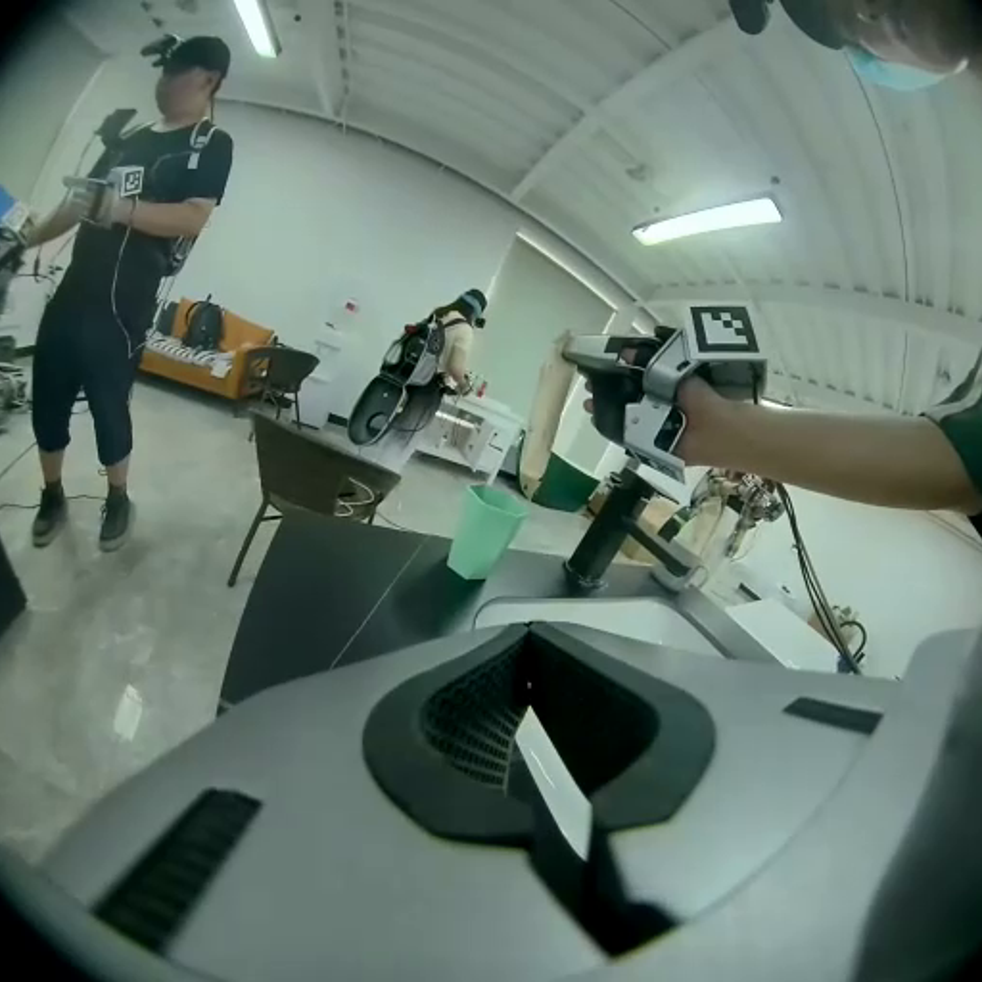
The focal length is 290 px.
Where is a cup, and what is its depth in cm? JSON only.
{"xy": [482, 528], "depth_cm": 29.0}
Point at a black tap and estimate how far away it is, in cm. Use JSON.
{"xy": [608, 532], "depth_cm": 40.0}
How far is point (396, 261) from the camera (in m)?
2.139
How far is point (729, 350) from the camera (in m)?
0.190
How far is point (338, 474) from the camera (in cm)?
73.1
